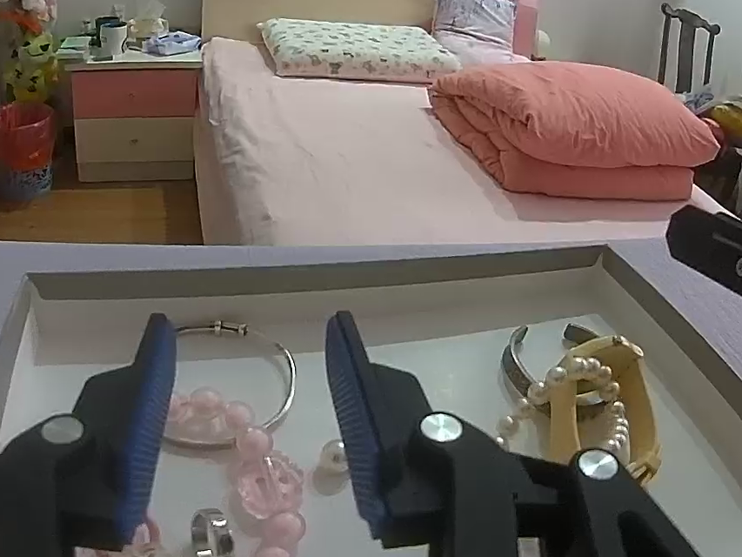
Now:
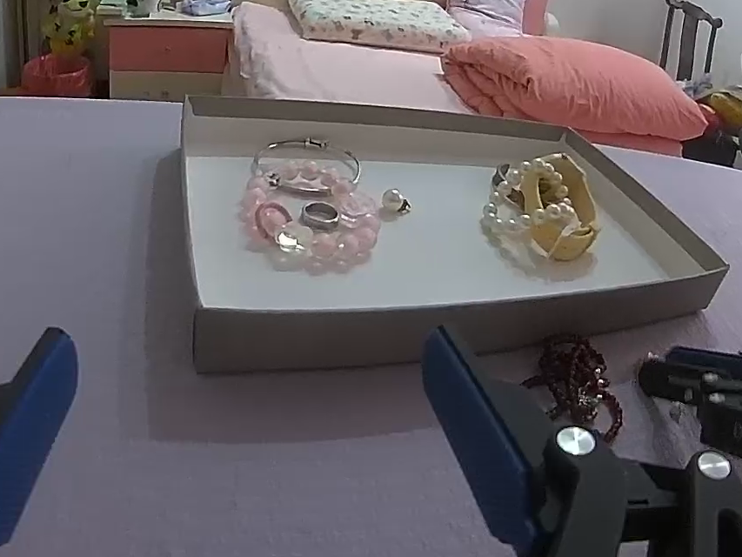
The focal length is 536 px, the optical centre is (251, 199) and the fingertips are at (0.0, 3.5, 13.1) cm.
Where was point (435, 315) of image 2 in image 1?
out of view
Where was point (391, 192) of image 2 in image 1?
[334, 446]
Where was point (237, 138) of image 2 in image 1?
[109, 330]
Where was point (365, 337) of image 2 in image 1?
out of view
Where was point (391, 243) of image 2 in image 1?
[327, 536]
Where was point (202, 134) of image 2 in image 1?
[54, 325]
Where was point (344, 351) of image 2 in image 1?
out of view
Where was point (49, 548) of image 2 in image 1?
out of view
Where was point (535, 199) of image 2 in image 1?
[570, 417]
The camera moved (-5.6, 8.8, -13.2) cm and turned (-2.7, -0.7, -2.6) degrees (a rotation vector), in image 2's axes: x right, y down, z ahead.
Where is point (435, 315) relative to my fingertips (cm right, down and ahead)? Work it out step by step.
Match in image 1: out of view, so can't triangulate
Depth ≈ 19.8 cm
Right of the camera ≈ 7.2 cm
Down from the camera ≈ 4.6 cm
Offset = (right, down, depth) - fingertips = (7.2, 4.6, 19.8) - (0.0, 3.5, 13.1) = (7.2, 1.1, 6.7) cm
Between the fingers? no
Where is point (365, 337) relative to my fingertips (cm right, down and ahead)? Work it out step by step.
Match in image 1: out of view, so can't triangulate
Depth ≈ 19.9 cm
Right of the camera ≈ 4.4 cm
Down from the camera ≈ 5.3 cm
Offset = (right, down, depth) - fingertips = (4.4, 5.3, 19.9) - (0.0, 3.5, 13.1) = (4.4, 1.8, 6.8) cm
Between the fingers? no
